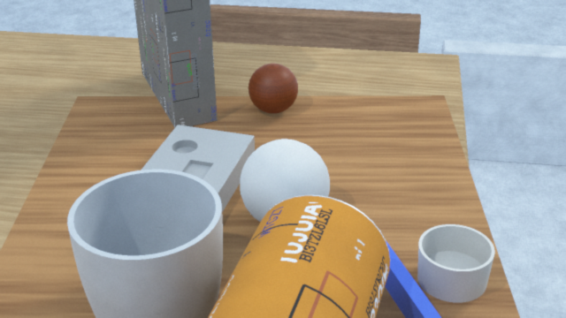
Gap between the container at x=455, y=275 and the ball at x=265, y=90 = 19 cm
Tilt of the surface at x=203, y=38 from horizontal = 90 deg
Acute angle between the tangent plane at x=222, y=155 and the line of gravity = 90 deg
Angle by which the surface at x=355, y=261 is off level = 43 deg
